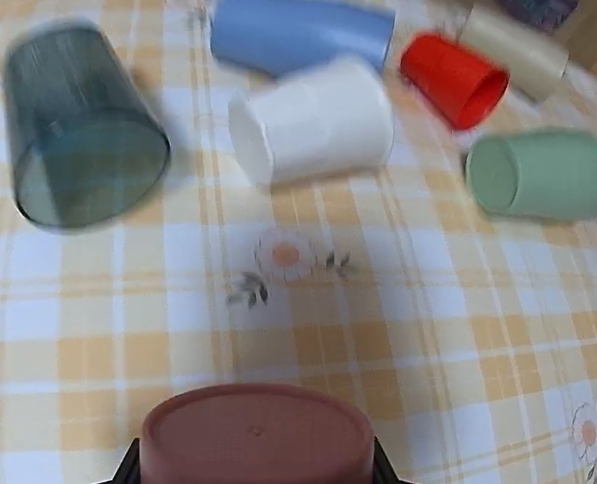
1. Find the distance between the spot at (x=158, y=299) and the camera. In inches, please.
Somewhere near 7.5 inches.
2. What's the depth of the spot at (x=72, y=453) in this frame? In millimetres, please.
145 millimetres, roughly.
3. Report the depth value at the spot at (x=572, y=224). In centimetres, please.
It's roughly 32.8 centimetres from the lens.
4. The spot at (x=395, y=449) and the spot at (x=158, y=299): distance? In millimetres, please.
approx 129 millimetres
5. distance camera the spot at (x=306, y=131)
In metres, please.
It's roughly 0.206 metres from the lens.
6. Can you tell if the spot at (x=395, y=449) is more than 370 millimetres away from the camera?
no
